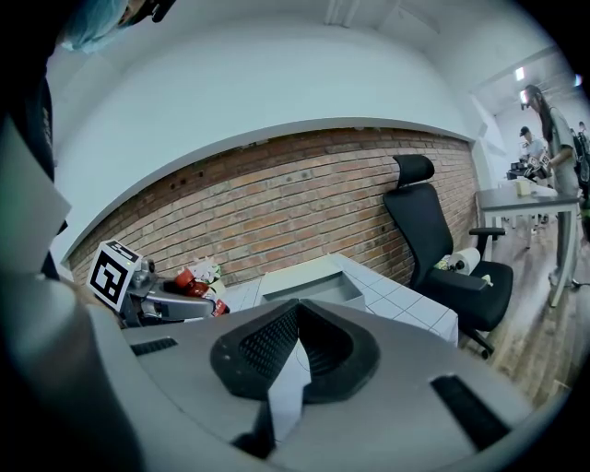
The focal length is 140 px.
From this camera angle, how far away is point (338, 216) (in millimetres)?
749

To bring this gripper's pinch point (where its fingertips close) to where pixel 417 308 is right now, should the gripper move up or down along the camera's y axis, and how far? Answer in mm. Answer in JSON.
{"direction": "down", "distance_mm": 104}

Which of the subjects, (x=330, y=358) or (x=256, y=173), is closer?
(x=330, y=358)

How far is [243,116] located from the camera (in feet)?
1.705

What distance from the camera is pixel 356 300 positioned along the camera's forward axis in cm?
25.5

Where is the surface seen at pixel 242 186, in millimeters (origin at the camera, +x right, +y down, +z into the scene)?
(-280, -242, 679)

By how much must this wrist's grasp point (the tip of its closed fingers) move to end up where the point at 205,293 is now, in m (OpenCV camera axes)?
(-0.139, 0.044, 0.083)

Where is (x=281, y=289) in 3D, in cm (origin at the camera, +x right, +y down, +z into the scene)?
(-4.3, 15.8, 37.7)

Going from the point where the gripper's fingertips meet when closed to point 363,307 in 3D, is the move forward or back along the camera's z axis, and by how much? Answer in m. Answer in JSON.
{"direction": "forward", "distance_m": 0.152}

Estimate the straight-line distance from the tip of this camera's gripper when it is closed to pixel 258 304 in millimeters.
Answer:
405

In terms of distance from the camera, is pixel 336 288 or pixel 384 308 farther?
pixel 336 288

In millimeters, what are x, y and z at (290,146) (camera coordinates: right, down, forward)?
(-32, -479, 693)

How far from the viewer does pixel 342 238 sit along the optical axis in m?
0.758

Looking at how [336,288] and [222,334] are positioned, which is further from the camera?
[336,288]

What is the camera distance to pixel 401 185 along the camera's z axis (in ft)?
2.368

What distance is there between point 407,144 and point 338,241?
95.2cm

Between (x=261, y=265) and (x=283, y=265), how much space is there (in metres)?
0.117

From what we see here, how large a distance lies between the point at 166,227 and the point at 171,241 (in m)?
0.095

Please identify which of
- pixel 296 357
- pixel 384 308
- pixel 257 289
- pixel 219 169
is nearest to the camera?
pixel 296 357

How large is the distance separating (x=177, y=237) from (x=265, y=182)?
1.931 feet

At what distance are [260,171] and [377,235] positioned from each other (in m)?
0.774

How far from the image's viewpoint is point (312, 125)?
613mm

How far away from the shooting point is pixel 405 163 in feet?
1.928

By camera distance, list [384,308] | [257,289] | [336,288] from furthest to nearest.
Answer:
[257,289], [336,288], [384,308]

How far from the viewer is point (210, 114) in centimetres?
49.5

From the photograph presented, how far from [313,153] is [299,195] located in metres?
0.261

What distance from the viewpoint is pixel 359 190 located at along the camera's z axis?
2.481 ft
